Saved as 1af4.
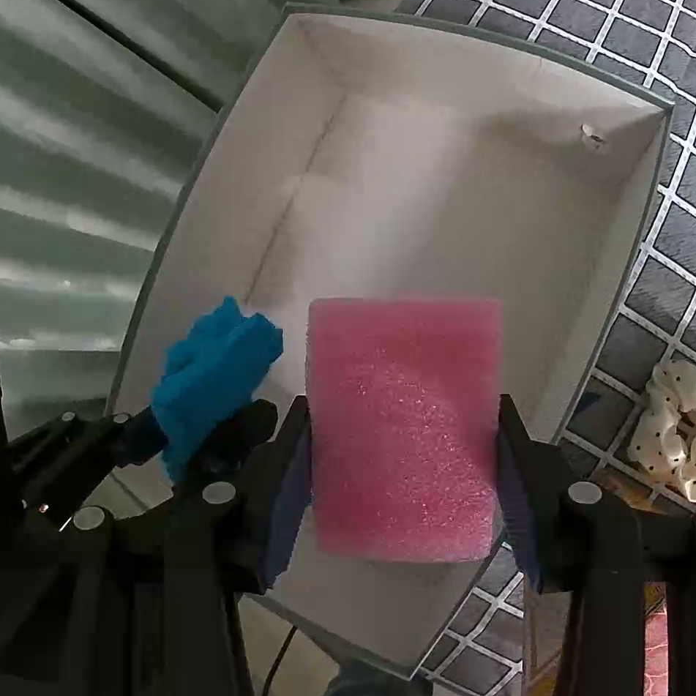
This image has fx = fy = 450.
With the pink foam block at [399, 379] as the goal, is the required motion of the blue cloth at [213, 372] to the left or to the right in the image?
right

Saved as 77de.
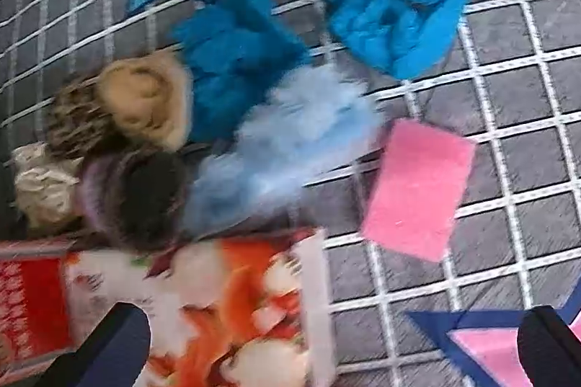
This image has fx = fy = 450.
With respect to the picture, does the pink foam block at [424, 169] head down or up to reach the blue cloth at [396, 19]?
up

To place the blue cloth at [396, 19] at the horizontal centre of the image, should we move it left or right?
left

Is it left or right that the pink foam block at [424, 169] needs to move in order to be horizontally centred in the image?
left

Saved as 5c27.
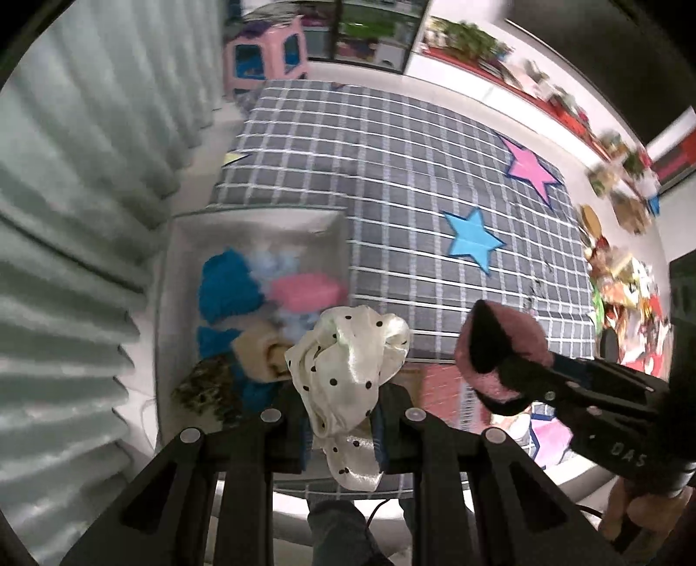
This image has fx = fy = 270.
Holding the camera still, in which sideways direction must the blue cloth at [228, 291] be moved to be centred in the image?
right

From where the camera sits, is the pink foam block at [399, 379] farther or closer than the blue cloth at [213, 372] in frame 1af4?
closer

